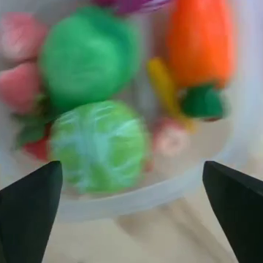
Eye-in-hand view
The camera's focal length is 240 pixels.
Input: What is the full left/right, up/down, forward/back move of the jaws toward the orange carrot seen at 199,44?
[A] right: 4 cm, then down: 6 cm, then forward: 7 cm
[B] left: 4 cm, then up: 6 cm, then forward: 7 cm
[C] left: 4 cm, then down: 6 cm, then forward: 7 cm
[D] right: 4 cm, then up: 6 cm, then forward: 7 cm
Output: D
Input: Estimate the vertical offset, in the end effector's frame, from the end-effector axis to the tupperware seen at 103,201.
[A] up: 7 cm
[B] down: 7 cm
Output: B
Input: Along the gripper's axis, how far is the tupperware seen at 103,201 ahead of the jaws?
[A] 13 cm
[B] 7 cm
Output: B
